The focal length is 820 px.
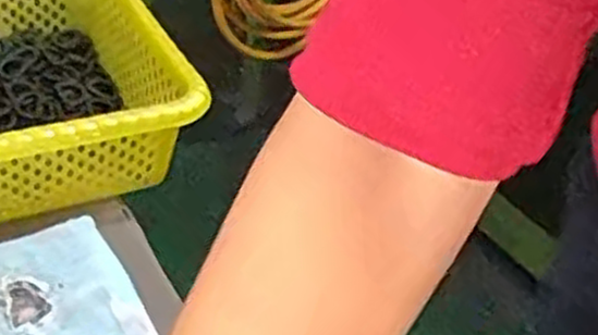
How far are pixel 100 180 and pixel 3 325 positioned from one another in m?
0.144

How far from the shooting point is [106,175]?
0.569 metres

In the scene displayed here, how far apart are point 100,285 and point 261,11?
43.53 inches

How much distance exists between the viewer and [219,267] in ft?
0.966

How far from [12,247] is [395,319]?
292 mm

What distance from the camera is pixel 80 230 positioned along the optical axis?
1.752ft

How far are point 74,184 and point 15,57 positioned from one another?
0.179 m

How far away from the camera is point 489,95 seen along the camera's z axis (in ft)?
0.934

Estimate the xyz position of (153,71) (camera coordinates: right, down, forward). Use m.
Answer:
(-0.113, -0.074, 0.625)

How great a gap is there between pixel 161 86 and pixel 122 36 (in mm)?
82

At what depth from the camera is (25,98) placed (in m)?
0.641

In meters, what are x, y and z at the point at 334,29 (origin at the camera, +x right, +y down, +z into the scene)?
(0.012, -0.049, 0.295)

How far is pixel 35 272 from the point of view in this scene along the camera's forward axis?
488mm

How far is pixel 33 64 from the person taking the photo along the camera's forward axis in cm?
67.3

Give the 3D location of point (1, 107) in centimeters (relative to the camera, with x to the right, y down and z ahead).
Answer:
(-23.6, -4.7, 62.8)

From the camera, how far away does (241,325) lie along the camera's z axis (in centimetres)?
28.0

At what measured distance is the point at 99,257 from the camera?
20.11 inches
